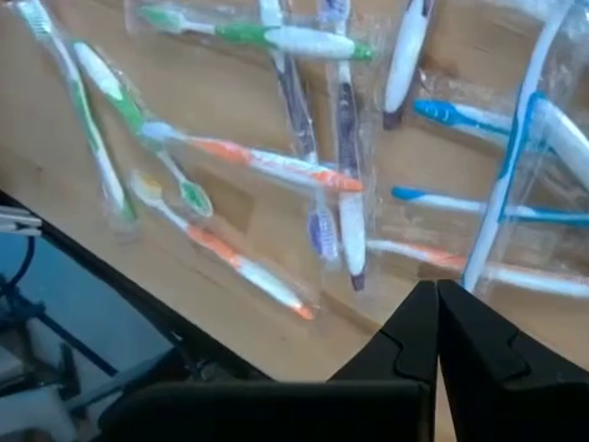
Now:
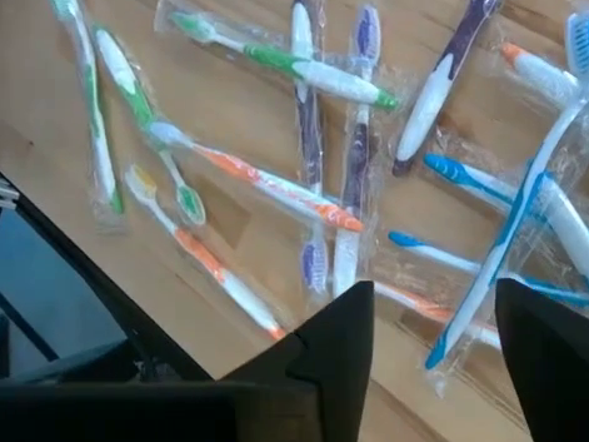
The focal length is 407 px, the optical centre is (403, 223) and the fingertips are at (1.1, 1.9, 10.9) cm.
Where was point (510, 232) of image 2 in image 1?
[511, 164]
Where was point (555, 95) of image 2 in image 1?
[536, 7]
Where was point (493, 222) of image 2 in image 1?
[493, 158]
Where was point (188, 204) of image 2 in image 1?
[193, 199]
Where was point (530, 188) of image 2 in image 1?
[524, 113]
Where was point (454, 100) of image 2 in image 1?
[434, 40]
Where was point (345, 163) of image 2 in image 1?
[335, 126]
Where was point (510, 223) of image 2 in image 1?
[509, 154]
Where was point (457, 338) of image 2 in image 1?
[475, 281]
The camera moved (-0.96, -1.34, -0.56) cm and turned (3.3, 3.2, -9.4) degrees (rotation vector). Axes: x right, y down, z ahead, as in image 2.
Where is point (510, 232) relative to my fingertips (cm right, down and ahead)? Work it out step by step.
In image 1: (511, 164)
Lens distortion: small
With the camera's turn undone = (511, 164) rotated by (-3.3, -3.2, 9.4) degrees = (493, 204)
Disparity in y = 204 - 232 = -28 px
Pixels from centre = 204 - 223 = -19 px
Depth = (focal length · move down - pixels from centre · move ahead) / disparity = (407 · (-1.34) - (-19) · (-0.56)) / (-28) = (-545.38 - 10.64) / (-28) = -556.02 / (-28) = 19.9 cm
Right of the camera = (x - centre x) · depth / focal length = (510 - 403) · 19.9 / 407 = 5.2 cm
Down from the camera = (y - centre y) · depth / focal length = (232 - 223) · 19.9 / 407 = 0.4 cm
Offset = (right, down, depth) - fingertips = (5.2, 0.4, 19.9) - (1.1, 1.9, 10.9) = (4.1, -1.5, 9.0) cm
Between the fingers? no
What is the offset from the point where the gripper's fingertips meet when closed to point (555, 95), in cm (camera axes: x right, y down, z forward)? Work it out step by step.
In image 1: (536, 7)
Lens distortion: small
With the camera's turn undone = (536, 7) rotated by (-3.3, -3.2, 9.4) degrees = (538, 61)
Disparity in y = 61 - 95 = -34 px
Pixels from centre = 61 - 223 = -162 px
Depth = (focal length · move down - pixels from centre · move ahead) / disparity = (407 · (-1.34) - (-162) · (-0.56)) / (-34) = (-545.38 - 90.72) / (-34) = -636.1 / (-34) = 18.7 cm
Right of the camera = (x - centre x) · depth / focal length = (555 - 403) · 18.7 / 407 = 7.0 cm
Down from the camera = (y - centre y) · depth / focal length = (95 - 223) · 18.7 / 407 = -5.9 cm
Offset = (right, down, depth) - fingertips = (7.0, -5.9, 18.7) - (1.1, 1.9, 10.9) = (5.9, -7.8, 7.8) cm
Between the fingers? no
